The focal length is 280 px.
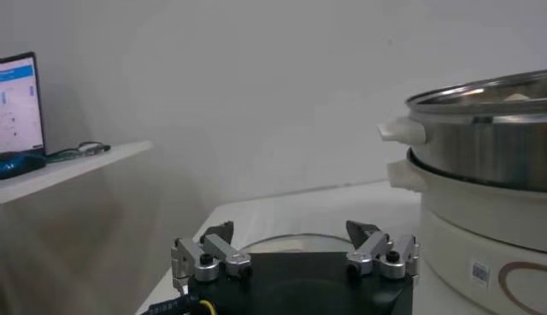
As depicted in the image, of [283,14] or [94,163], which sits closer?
[94,163]

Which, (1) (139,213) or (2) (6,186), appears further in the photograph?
(1) (139,213)

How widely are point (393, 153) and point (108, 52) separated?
2.506 ft

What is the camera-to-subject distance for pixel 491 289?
27.1 centimetres

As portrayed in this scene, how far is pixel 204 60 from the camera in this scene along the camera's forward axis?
2.255ft

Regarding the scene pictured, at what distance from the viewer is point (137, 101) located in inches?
28.84

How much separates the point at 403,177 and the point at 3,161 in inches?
23.15

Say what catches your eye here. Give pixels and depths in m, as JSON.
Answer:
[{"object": "screen", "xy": [19, 103], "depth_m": 0.670}]

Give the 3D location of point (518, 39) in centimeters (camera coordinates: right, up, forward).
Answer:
(51.4, 25.5, 59.0)

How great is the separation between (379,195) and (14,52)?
1.002 m

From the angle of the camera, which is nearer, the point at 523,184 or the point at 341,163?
the point at 523,184

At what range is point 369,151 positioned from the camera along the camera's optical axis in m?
0.693

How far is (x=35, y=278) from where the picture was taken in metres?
0.918

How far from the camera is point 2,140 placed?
2.210 ft

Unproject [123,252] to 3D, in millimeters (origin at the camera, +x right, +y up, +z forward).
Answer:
(-467, -283, 852)

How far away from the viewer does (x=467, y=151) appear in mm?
259

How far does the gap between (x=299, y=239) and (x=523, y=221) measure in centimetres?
32.8

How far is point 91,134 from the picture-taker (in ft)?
2.529
